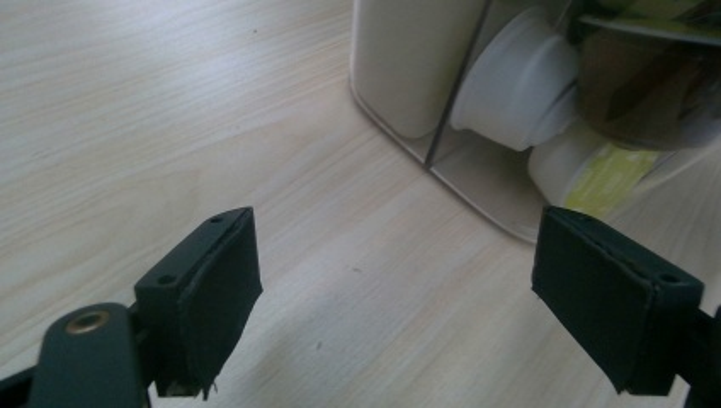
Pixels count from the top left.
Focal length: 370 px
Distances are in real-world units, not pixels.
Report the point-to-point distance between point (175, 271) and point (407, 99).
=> roughly 4.8 in
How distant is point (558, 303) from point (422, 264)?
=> roughly 2.8 in
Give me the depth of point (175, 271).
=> roughly 2.7 in
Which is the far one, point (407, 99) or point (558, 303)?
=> point (407, 99)
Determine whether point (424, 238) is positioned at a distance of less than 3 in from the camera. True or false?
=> false
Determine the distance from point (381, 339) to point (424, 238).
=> roughly 1.8 in
